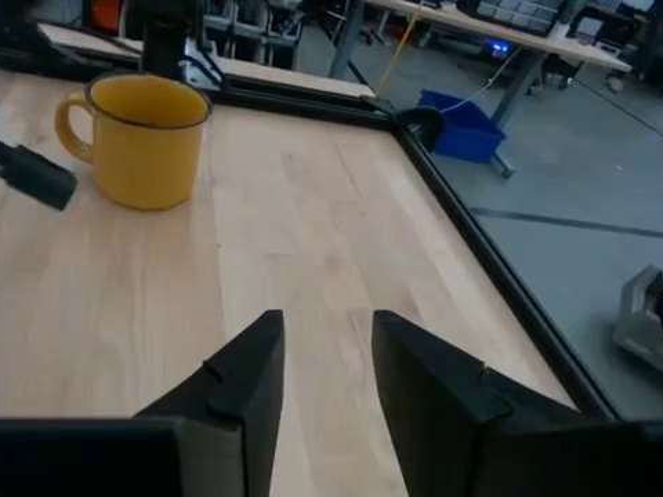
How far must I translate sideways so my jaws align with the yellow mug at (147, 109)? Roughly is fine. 0.15 meters left
Would a 0.3 meters advance of the TCP along its approach vector fall short of the yellow mug at (147, 109)? (yes/no) Yes
Looking at the wrist camera feed, what's the up/down separation between the yellow mug at (147, 109) and the gripper's pointing line? Roughly is fine. 0.03 meters up
